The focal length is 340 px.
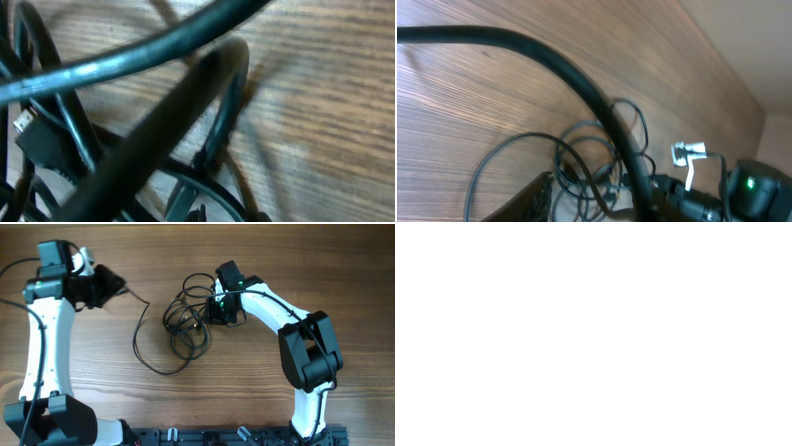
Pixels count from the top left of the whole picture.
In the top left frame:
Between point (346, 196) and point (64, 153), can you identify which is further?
point (64, 153)

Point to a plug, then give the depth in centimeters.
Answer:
(41, 143), 15.0 centimeters

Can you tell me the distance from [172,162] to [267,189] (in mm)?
37

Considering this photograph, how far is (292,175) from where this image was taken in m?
0.11

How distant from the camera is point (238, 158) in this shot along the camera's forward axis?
0.12 metres

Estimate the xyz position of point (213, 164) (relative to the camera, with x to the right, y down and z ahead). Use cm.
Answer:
(0.6, 1.9, 12.1)

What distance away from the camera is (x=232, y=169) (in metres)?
0.12

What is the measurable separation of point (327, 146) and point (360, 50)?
30mm

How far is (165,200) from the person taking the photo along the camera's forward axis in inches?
5.95

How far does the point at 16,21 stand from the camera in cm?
15.0

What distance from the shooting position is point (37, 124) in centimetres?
14.8

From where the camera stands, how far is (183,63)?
0.11 metres

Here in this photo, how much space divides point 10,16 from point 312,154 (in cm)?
14.7

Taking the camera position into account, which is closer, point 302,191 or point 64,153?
point 302,191

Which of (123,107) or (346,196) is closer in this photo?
(346,196)

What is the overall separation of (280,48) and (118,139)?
86mm

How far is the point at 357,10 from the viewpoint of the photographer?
2.99 inches

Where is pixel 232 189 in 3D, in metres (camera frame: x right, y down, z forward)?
(0.013, 0.029, 0.125)
